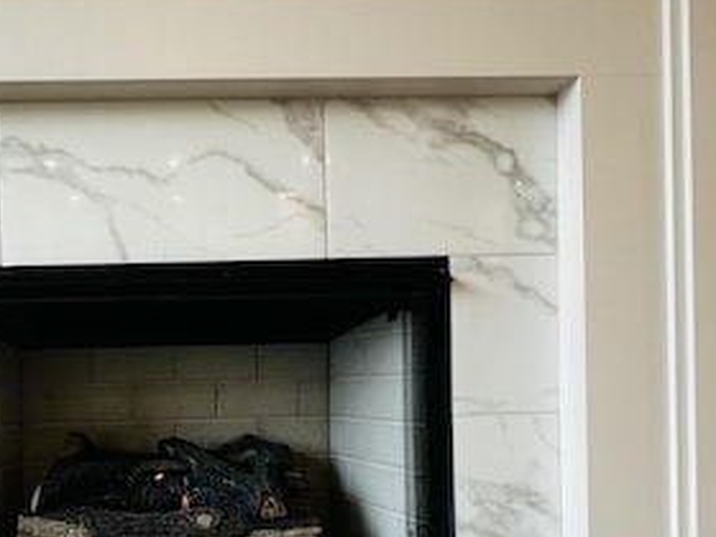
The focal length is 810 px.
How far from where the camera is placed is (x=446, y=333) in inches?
60.5

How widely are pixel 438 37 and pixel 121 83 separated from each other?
1.81 ft

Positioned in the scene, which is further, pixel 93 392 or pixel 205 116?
pixel 93 392

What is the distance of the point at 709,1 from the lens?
159 centimetres

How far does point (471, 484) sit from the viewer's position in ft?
4.93

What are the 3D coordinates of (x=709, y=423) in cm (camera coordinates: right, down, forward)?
(60, 28, 149)

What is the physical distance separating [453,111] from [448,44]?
0.43 feet

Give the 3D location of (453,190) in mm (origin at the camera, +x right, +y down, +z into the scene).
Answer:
(165, -134, 1563)

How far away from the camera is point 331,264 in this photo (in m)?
1.49

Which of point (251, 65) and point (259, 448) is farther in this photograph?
point (259, 448)

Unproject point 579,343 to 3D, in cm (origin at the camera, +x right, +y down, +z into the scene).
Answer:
(38, 14, 151)

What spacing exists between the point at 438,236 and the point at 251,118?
0.40 meters

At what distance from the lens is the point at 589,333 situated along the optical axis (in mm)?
1494

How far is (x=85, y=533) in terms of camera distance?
4.97ft

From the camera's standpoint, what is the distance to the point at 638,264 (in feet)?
5.01

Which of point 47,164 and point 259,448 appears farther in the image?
point 259,448

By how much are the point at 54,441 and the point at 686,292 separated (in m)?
1.40

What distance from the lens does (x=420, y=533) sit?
1.55 meters

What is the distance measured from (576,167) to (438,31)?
13.5 inches

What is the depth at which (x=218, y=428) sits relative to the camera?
193cm

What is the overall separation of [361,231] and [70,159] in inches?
21.4
